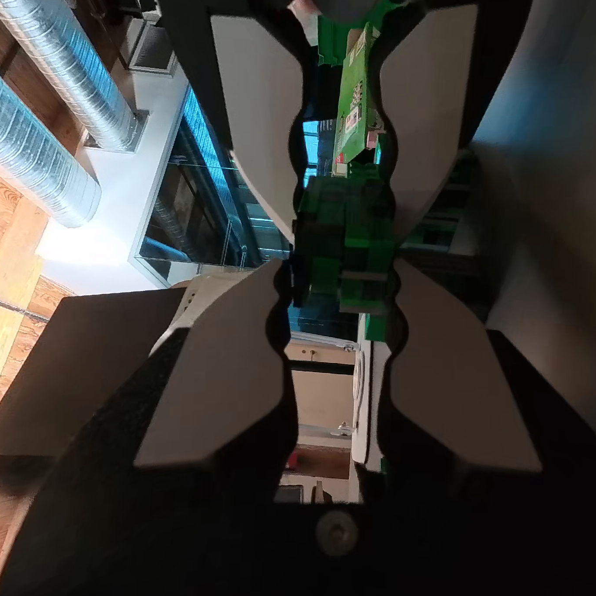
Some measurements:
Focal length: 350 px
What's the difference between how far the spot at pixel [423, 269] is and how far the spot at pixel [311, 92] is from the camera? Tell me briefly.
=> The spot at pixel [423, 269] is 4.3 centimeters farther back.
What's the depth of the spot at pixel [511, 5] in this frame? Tell me briefly.
=> Somewhere near 8.4 centimeters.
Please estimate how far the spot at pixel [511, 5] lies from the spot at pixel [423, 269]. Tell me briefly.
=> 9.3 centimeters
closer to camera: the spot at pixel [263, 76] or the spot at pixel [1, 113]? Tell me briefly.
=> Closer: the spot at pixel [263, 76]
What distance separates the spot at pixel [343, 388] from the spot at pixel [311, 92]? Tell me briefly.
=> Somewhere around 394.5 centimeters.
the depth at the spot at pixel [343, 388]? Tell me briefly.
=> Roughly 387.6 centimeters from the viewpoint.
